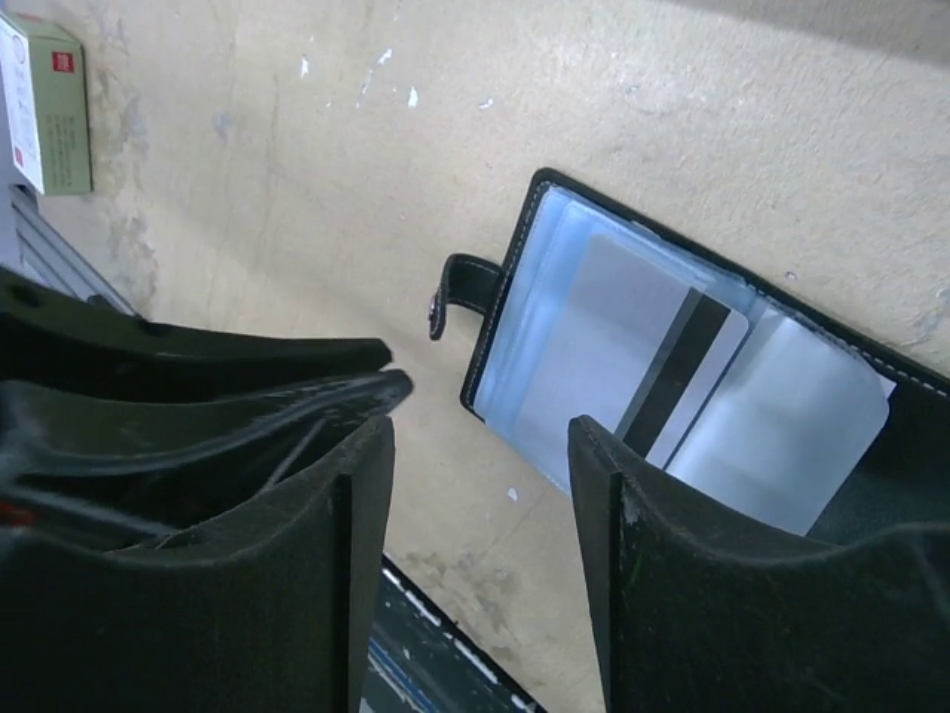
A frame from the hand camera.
Looking down the gripper's axis, the fingertips are behind the dark strip @ <701, 318> by 0.030 m.
The arm's lateral step to align the jaws with the dark strip @ <701, 318> is 0.062 m to the right.
